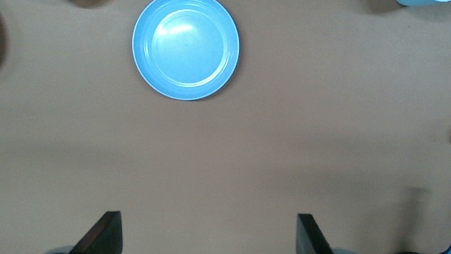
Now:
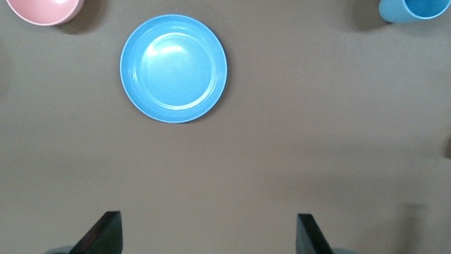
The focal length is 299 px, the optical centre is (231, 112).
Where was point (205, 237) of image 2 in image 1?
[211, 213]
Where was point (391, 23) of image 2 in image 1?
[406, 6]
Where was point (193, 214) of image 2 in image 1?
[201, 190]
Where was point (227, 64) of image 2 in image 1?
[239, 42]
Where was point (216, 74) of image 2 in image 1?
[227, 52]
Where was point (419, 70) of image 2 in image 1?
[430, 55]
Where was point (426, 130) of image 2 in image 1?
[434, 115]
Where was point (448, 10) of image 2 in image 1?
out of view
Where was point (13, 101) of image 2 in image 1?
[24, 74]
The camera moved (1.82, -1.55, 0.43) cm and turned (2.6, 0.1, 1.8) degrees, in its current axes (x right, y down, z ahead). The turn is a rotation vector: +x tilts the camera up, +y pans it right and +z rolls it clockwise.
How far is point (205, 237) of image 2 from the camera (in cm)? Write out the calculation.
Match in image 1: (211, 213)
Lens distortion: small
Corrected for the turn = (211, 213) rotated by (-2.6, -0.1, -1.8) degrees = (214, 229)
Parallax in x = 214 - 205 = 9 px, too small to triangulate
Depth ≈ 61.4 cm
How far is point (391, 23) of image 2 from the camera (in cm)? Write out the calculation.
Match in image 1: (406, 6)
Lens distortion: small
Corrected for the turn = (406, 6) rotated by (-2.6, -0.1, -1.8) degrees = (399, 16)
Parallax in x = 399 - 391 = 8 px, too small to triangulate
Depth ≈ 55.7 cm
